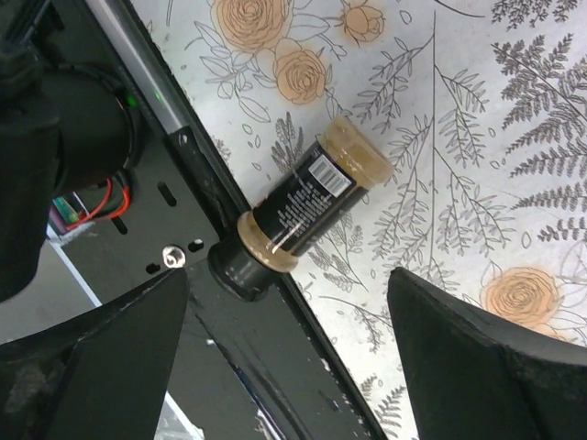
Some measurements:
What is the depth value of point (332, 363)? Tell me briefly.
26.6 centimetres or so.
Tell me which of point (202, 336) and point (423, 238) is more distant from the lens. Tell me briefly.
Probably point (202, 336).
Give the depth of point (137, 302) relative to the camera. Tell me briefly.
Somewhere near 10.2 centimetres.
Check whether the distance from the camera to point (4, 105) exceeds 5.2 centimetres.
yep
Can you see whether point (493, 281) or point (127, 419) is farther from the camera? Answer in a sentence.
My answer is point (493, 281).
